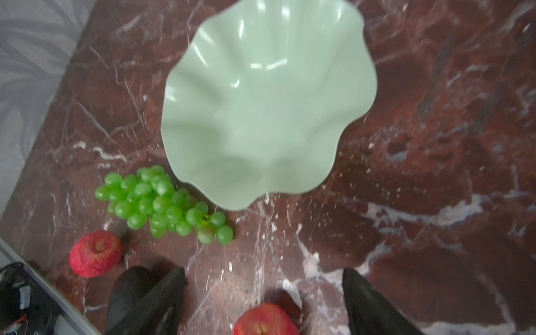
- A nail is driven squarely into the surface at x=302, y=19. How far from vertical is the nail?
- approximately 53°
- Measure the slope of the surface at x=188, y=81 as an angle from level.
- approximately 50°
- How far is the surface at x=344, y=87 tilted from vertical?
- approximately 36°
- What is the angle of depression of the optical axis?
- approximately 66°
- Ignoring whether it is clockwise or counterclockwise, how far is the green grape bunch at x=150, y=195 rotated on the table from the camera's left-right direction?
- approximately 17°
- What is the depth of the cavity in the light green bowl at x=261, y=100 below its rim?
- approximately 58 mm
